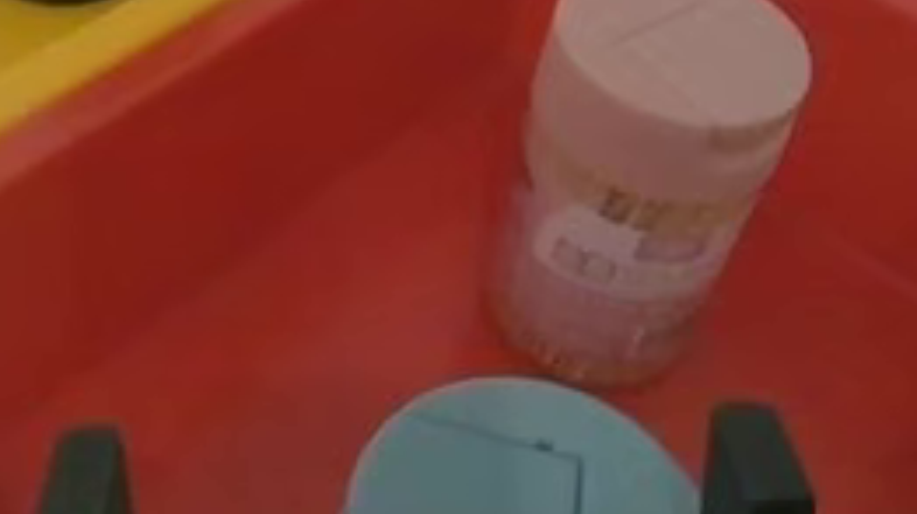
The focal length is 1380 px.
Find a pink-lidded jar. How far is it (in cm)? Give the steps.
Location: (670, 78)
Edges: (525, 137), (750, 212)
Span in the image = sqrt((750 - 525)**2 + (212 - 137)**2) = 237 px
True span ~ 4.5 cm
Distance = focal length * true span / span in the image = 1380 * 4.5 / 237 = 26.2 cm
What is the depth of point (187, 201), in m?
0.28
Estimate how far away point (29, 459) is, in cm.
26.6
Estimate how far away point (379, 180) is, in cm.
33.2
